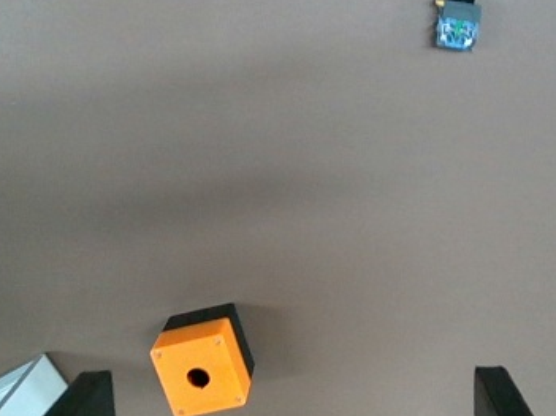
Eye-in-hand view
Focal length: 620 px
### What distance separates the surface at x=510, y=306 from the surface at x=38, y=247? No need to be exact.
~47 cm

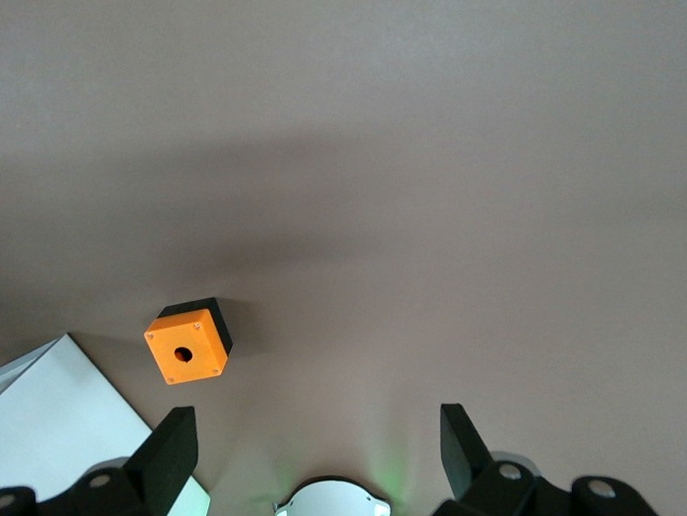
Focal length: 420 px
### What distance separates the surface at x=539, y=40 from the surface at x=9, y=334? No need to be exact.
~73 cm

